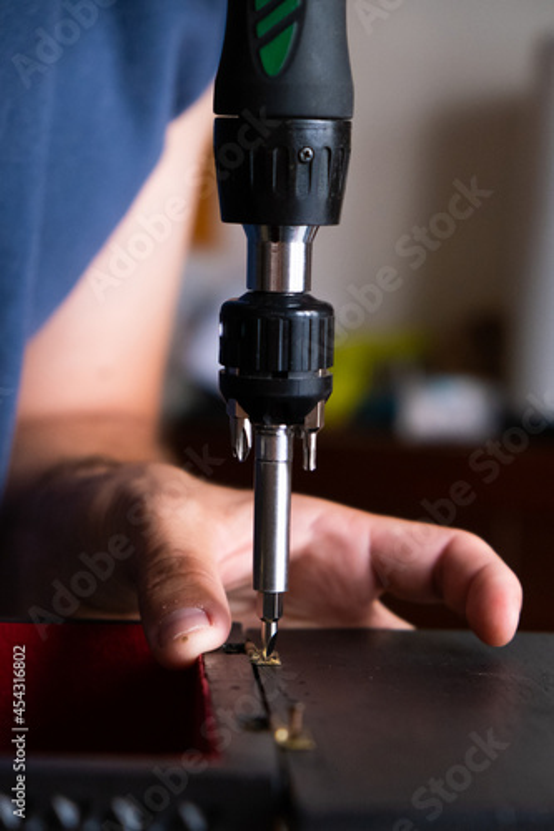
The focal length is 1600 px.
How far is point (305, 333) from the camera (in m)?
0.445
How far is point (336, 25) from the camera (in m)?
0.445
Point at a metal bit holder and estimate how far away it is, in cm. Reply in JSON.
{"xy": [275, 366], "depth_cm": 44.5}
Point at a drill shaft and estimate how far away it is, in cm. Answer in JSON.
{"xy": [272, 524], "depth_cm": 46.2}
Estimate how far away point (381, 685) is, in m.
0.472
